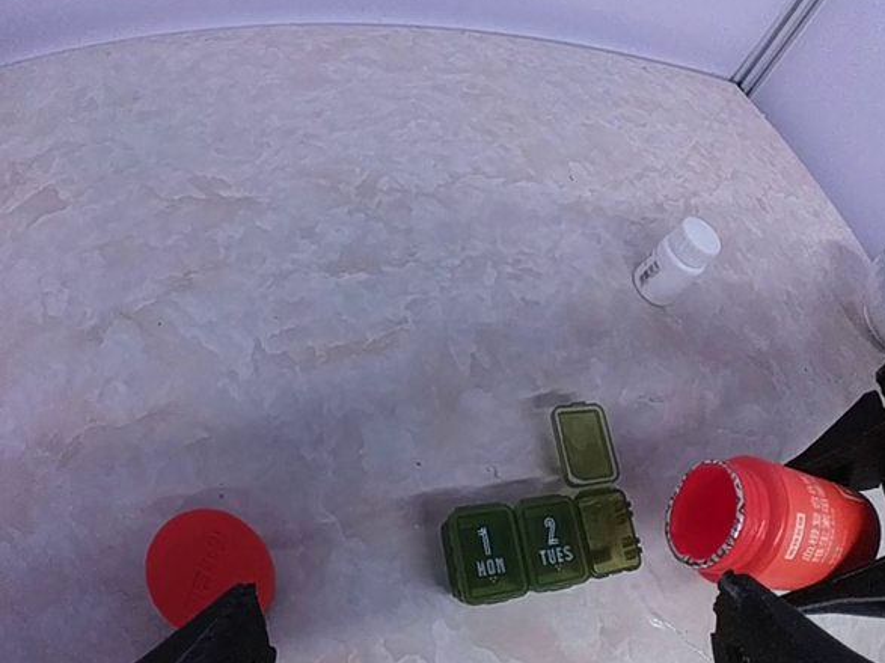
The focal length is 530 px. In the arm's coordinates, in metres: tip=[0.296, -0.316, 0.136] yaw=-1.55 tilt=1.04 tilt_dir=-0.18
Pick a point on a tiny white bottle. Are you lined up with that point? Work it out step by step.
Tiny white bottle: at (682, 256)
Spot straight below the gripper: (390, 629)
Error right in the picture ≈ 0.152 m
Error up in the picture ≈ 0.199 m
Picture right, in the arm's axes = (cos(yaw), sin(yaw)) = (cos(-1.55), sin(-1.55)) = (0.021, -1.000)
Picture up, in the arm's axes = (-sin(yaw), cos(yaw)) = (1.000, 0.021)
Move = error right · picture right + error up · picture up = 0.152 · (0.021, -1.000) + 0.199 · (1.000, 0.021) = (0.202, -0.148) m
New position = tip + move = (0.296, -0.316) + (0.202, -0.148) = (0.498, -0.464) m
Length of the move = √(0.202² + (-0.148)²) = 0.250 m
Lined up (within 0.02 m)? 0.250 ≥ 0.02, so no
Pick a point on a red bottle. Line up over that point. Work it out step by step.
Red bottle: at (778, 525)
Spot straight below the gripper: (390, 629)
Error right in the picture ≈ 0.120 m
Error up in the picture ≈ 0.025 m
Picture right, in the arm's axes = (cos(yaw), sin(yaw)) = (cos(-1.55), sin(-1.55)) = (0.021, -1.000)
Picture up, in the arm's axes = (-sin(yaw), cos(yaw)) = (1.000, 0.021)
Move = error right · picture right + error up · picture up = 0.120 · (0.021, -1.000) + 0.025 · (1.000, 0.021) = (0.028, -0.119) m
New position = tip + move = (0.296, -0.316) + (0.028, -0.119) = (0.324, -0.435) m
Length of the move = √(0.028² + (-0.119)²) = 0.122 m
Lined up to begin with (within 0.02 m)? 0.122 ≥ 0.02, so no
